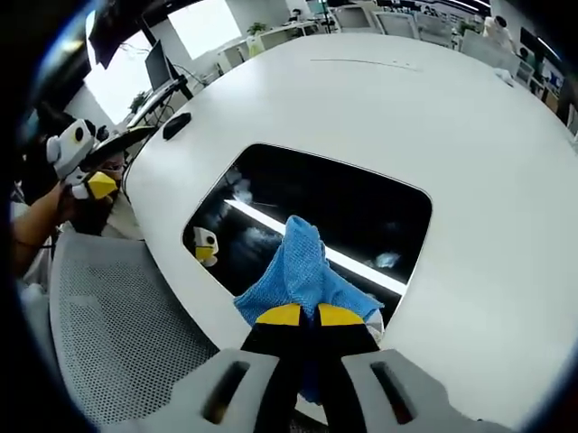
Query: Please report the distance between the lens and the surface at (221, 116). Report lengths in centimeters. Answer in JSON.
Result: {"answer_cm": 33.8}
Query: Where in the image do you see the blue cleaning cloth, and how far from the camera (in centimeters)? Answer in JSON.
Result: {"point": [302, 271], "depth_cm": 10.2}
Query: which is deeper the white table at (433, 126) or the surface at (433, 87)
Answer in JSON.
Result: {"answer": "surface at (433, 87)"}
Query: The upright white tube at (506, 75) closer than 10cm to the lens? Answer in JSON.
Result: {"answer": null}
